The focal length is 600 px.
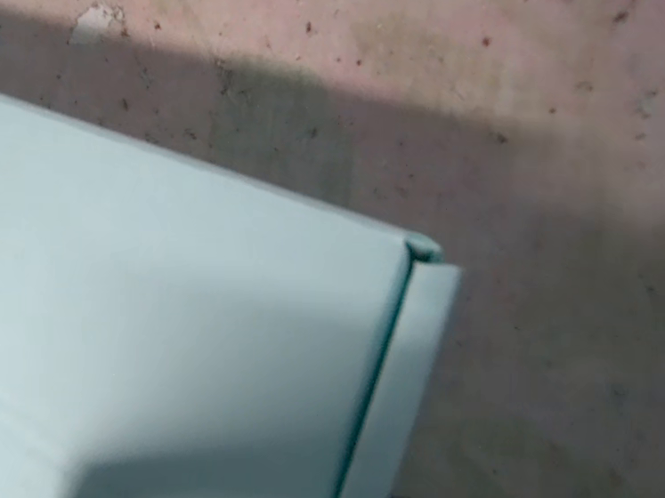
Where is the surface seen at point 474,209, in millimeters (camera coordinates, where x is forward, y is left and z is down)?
(129, -27, -8)

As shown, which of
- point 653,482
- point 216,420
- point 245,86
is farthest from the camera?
point 245,86

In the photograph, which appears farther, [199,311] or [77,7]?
[77,7]

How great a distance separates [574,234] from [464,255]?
0.020m

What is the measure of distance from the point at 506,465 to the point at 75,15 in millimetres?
143

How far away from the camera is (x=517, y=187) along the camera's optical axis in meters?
0.128

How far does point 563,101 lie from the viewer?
127 millimetres

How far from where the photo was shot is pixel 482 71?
0.427 feet

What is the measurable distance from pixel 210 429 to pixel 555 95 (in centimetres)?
8.9

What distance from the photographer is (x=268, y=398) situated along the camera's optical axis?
0.090 m

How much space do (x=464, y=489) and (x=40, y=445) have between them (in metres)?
0.079

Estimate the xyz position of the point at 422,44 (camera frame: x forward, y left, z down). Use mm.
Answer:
(133, -18, -42)

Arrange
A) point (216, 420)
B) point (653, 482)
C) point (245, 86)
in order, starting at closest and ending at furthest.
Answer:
point (216, 420)
point (653, 482)
point (245, 86)

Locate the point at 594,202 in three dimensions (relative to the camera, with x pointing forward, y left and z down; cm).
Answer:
(12.5, -4.7, -0.9)

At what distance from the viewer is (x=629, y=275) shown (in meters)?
0.123

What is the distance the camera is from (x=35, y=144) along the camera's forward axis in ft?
0.343

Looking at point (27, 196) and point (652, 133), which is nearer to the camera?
point (27, 196)

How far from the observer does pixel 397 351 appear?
0.288ft

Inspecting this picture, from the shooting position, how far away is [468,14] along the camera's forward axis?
131 millimetres

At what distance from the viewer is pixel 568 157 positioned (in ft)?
0.414

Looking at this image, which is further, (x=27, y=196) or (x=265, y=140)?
(x=265, y=140)

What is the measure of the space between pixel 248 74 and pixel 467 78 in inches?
1.91

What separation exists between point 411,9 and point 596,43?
3.5 centimetres
